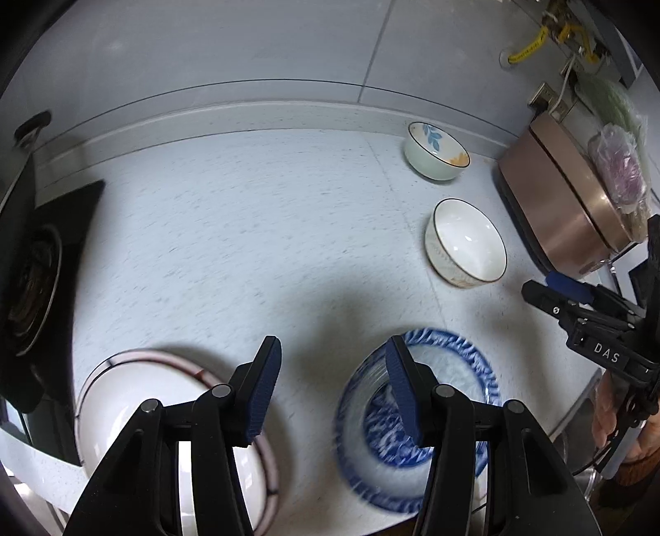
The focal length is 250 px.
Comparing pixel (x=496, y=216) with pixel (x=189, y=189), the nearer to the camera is pixel (x=189, y=189).
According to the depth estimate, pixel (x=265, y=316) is 21 centimetres from the camera.
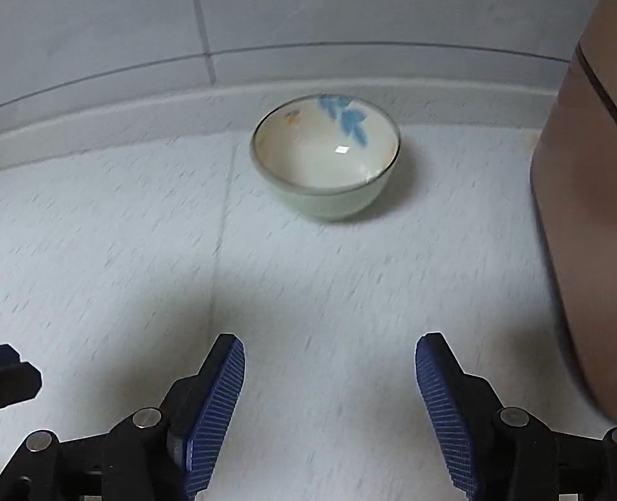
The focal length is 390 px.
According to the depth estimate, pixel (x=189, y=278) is 25 centimetres from the camera.
